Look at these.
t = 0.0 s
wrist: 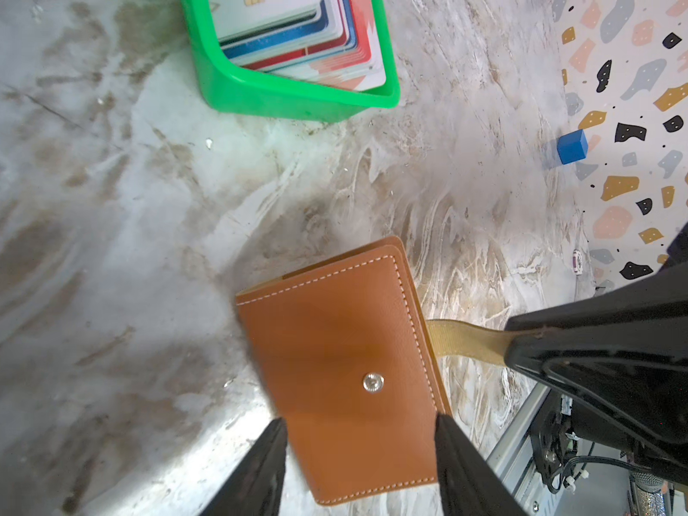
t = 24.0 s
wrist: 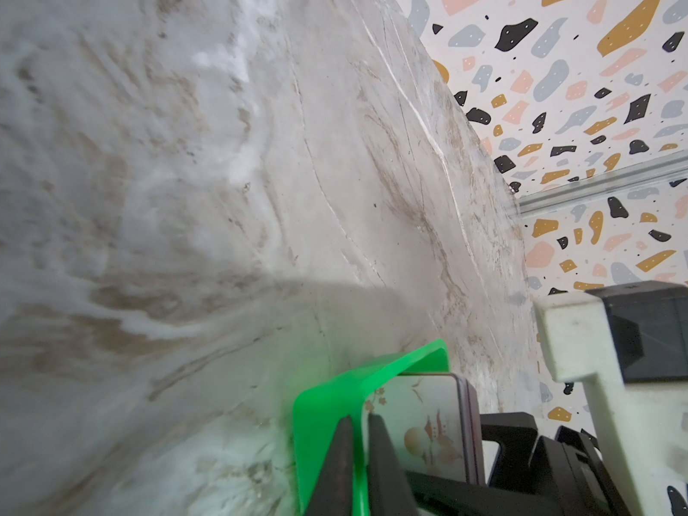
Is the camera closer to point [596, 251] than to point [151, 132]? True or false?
False
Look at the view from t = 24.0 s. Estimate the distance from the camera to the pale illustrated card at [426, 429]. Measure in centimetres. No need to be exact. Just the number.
12
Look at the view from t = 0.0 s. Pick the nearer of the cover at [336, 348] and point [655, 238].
cover at [336, 348]
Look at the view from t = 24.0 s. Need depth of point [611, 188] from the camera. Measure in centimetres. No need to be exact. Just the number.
57
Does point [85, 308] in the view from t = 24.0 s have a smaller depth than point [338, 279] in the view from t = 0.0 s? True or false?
True
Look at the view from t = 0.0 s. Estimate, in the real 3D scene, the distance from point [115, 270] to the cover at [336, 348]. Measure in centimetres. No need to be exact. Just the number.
9
